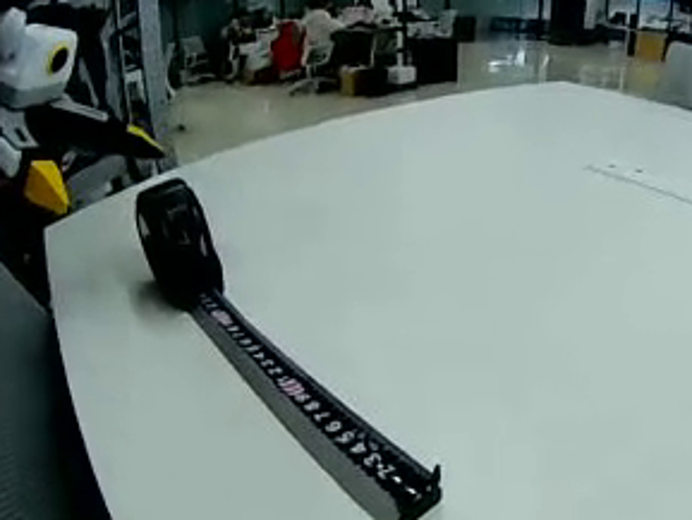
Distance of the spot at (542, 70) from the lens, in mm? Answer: 4957 mm from the camera.
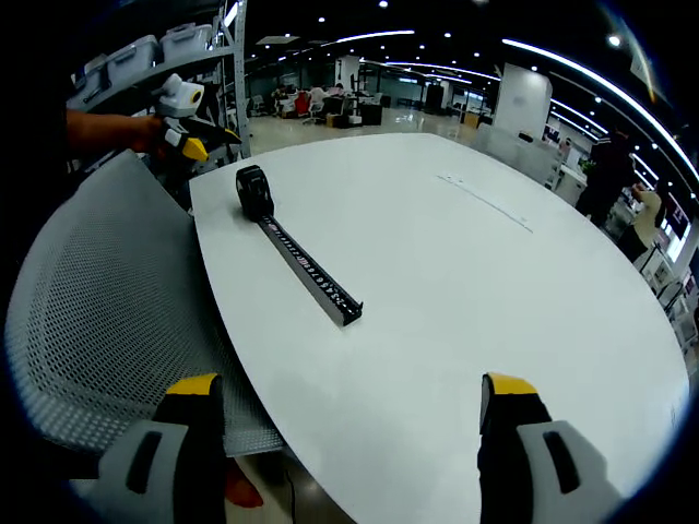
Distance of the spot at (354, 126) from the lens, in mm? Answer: 4335 mm from the camera.
